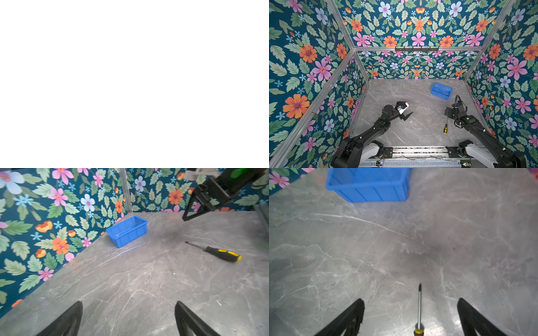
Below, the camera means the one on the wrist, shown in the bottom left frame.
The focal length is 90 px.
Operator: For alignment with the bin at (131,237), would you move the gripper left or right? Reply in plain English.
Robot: Relative to the gripper, the bin at (131,237) is on the right.
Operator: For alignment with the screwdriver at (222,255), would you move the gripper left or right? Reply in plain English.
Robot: Relative to the gripper, the screwdriver at (222,255) is on the right.
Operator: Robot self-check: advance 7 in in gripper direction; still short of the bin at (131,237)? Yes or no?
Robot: Yes
